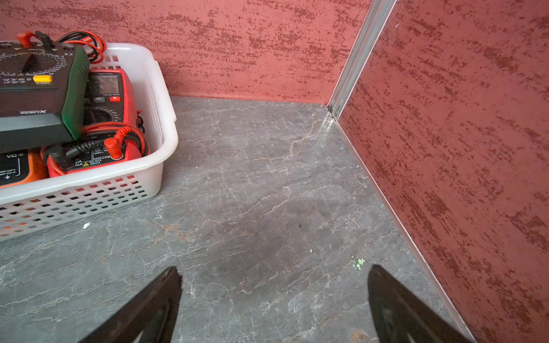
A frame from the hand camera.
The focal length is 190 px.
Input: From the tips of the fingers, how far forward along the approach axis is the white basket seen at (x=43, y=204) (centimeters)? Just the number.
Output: 8.5
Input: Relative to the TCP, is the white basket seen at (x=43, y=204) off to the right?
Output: no
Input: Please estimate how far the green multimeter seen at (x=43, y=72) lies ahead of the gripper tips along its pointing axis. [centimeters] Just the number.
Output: 15.6
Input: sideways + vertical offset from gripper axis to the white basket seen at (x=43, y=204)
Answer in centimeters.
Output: 21.9 to the left and 2.3 down
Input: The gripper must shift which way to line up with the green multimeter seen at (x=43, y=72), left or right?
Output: left
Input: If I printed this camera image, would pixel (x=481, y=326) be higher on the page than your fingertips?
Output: no
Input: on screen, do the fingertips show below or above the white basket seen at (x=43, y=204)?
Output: below
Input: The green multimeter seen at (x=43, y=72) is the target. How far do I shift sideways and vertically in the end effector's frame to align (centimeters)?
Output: 24.0 to the left and 8.2 up
